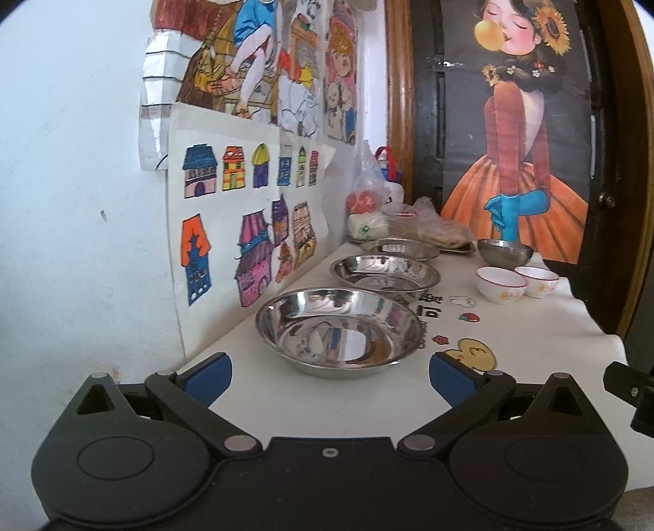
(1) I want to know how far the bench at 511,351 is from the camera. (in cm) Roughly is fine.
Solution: 30 cm, roughly.
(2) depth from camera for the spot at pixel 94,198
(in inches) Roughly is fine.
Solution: That's 6 in.
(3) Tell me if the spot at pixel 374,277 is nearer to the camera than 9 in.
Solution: No
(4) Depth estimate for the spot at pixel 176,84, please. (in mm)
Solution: Maybe 191 mm.
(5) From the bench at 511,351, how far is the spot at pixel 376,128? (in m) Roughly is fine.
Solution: The distance is about 0.72 m.
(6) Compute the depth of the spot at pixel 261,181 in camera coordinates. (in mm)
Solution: The depth is 351 mm.
